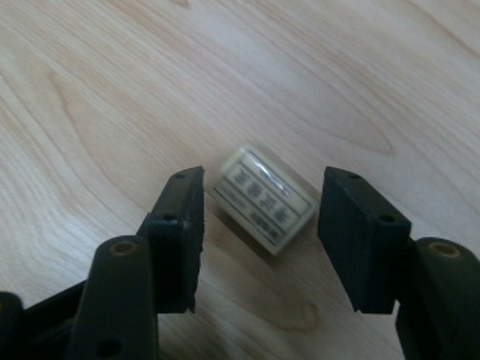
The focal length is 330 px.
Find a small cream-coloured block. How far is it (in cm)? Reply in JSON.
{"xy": [261, 200], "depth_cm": 10.9}
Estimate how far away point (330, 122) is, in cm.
11.9
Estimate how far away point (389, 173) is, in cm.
11.5
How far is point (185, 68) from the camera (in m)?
0.128
